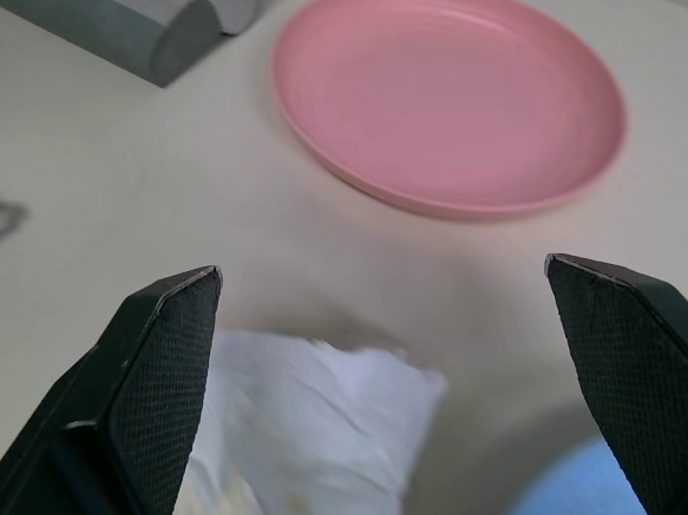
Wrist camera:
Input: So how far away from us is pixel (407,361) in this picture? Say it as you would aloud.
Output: Eighteen centimetres
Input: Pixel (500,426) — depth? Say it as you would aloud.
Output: Sixteen centimetres
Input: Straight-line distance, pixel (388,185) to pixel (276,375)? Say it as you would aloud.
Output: Twelve centimetres
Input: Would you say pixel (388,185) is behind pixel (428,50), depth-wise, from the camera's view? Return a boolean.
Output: False
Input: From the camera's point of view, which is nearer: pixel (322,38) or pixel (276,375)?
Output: Pixel (276,375)
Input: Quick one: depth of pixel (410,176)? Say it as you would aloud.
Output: Twenty-four centimetres
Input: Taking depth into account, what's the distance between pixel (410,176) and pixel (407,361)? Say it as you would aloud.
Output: Ten centimetres
